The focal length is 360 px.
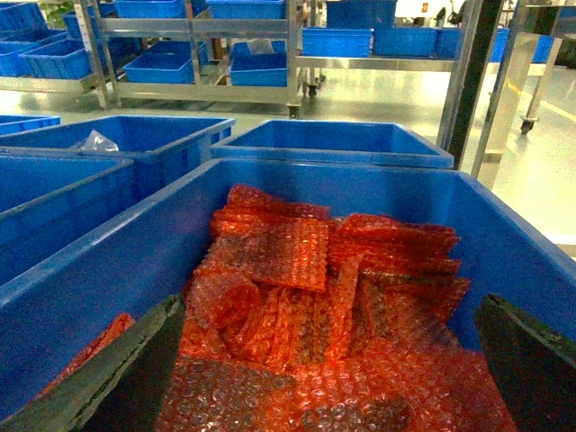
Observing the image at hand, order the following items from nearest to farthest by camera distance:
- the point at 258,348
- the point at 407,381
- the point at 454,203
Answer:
the point at 407,381 → the point at 258,348 → the point at 454,203

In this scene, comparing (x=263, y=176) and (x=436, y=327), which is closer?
(x=436, y=327)

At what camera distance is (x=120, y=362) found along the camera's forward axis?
0.071 metres

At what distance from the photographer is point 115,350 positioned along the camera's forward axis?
7.4 centimetres

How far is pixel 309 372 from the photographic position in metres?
0.250

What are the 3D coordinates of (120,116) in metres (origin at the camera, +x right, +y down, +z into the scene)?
(-0.471, -0.291, 0.974)

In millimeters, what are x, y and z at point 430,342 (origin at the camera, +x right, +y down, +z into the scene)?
(119, 103, 311)

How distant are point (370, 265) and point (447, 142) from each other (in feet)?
1.542

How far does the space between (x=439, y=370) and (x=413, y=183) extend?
313 millimetres

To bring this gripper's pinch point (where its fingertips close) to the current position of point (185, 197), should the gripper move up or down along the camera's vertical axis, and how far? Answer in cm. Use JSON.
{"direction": "up", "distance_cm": 5.2}

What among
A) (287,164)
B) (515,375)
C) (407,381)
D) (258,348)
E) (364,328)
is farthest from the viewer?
(287,164)

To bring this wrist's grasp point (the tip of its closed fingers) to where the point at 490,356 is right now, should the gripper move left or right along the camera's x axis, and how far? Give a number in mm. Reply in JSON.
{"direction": "right", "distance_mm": 43}

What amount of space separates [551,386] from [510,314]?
1.9 cm

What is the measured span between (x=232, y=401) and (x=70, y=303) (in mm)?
124

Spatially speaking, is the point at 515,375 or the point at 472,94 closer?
the point at 515,375

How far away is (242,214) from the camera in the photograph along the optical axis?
473 mm

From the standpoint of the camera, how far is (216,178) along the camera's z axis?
19.25 inches

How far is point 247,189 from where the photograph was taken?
1.615ft

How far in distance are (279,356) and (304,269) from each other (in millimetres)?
112

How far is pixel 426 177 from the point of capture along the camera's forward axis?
19.58 inches

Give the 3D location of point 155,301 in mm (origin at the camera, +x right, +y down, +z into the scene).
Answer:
(-132, 74, 342)

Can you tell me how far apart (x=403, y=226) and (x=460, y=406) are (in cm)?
24.3

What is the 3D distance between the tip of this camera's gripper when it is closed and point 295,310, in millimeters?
232

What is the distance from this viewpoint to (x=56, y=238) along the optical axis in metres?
0.373

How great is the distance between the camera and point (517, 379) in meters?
0.085

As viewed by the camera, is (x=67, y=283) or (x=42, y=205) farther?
(x=42, y=205)

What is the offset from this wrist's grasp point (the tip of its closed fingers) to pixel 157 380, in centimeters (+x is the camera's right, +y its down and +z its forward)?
(-4.1, 1.4, -1.7)
